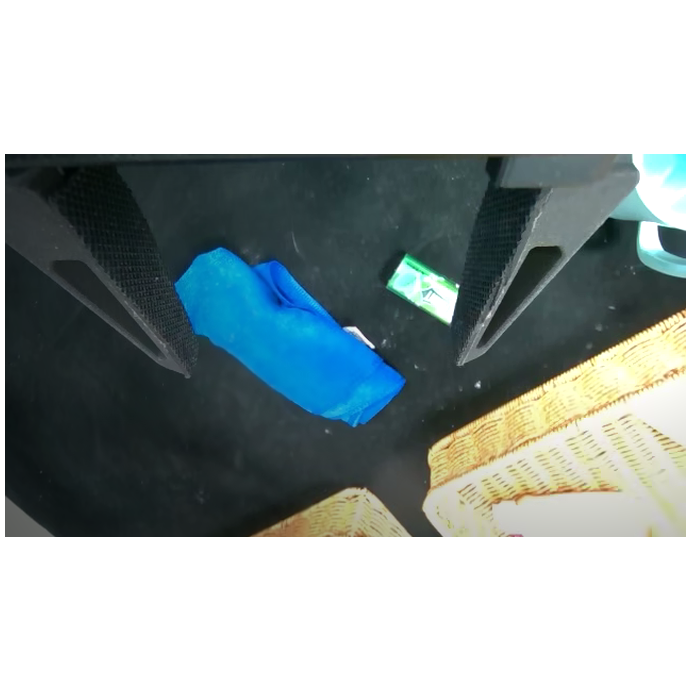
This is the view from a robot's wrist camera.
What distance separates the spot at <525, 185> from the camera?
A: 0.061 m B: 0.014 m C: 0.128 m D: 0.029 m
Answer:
A
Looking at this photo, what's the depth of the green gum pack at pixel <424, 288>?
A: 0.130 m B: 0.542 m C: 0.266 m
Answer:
C
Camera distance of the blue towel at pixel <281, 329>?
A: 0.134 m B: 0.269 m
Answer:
B
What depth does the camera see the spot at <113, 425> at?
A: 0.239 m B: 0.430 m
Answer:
B
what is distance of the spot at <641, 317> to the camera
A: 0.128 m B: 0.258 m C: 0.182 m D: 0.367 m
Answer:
B
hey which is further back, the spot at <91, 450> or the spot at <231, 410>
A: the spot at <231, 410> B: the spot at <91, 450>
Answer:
B
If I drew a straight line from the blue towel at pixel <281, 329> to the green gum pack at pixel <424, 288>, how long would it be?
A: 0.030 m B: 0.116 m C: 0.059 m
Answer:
B
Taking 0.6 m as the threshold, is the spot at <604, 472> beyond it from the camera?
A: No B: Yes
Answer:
A
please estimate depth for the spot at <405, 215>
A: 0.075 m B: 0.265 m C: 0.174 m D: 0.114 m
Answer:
B
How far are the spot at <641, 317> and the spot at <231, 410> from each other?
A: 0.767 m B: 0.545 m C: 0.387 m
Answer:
C
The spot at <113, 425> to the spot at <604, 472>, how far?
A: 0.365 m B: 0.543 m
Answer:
B
